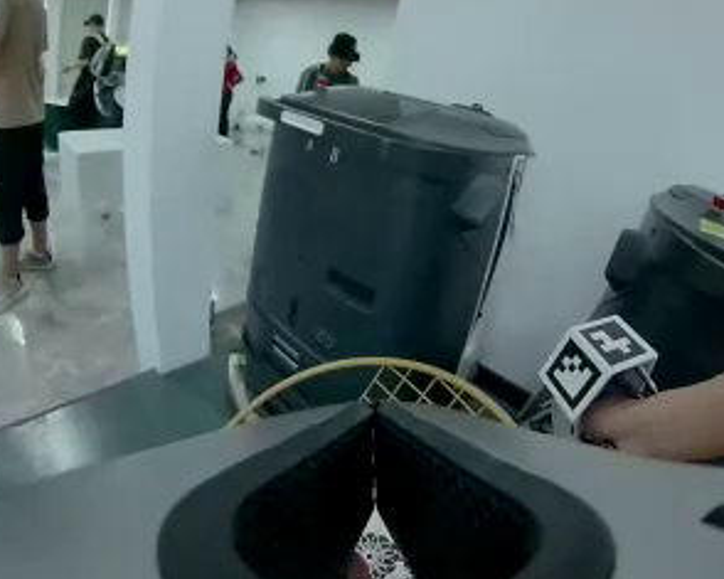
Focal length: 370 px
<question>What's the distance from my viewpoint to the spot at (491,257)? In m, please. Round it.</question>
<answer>0.89 m</answer>
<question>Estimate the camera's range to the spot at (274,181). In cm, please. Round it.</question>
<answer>85 cm</answer>
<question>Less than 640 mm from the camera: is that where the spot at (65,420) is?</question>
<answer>nope</answer>
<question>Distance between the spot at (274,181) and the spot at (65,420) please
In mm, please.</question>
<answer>1059 mm</answer>
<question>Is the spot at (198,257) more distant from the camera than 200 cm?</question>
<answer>nope</answer>
